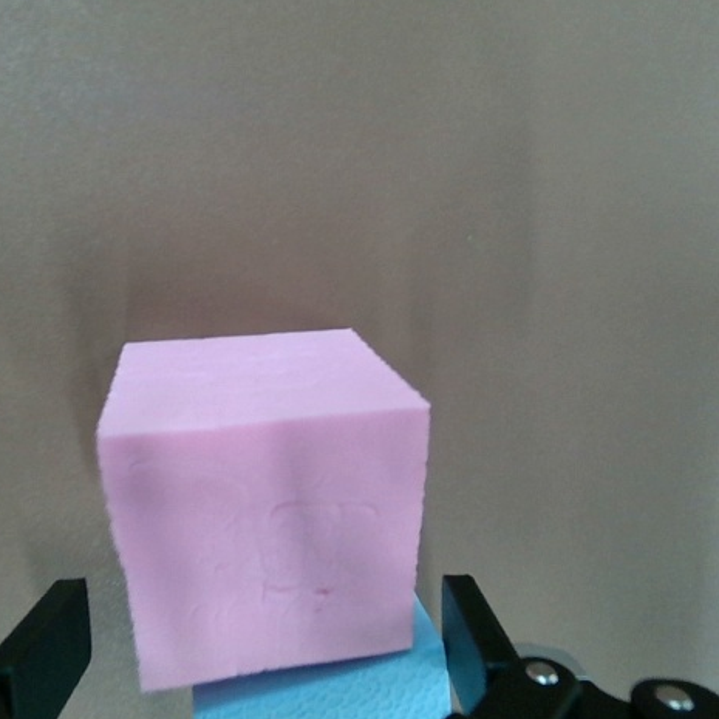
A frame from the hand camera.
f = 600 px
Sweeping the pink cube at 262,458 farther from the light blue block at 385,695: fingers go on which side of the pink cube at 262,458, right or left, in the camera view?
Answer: right
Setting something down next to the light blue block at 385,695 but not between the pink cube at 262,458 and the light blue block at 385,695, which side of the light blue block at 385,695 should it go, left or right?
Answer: right
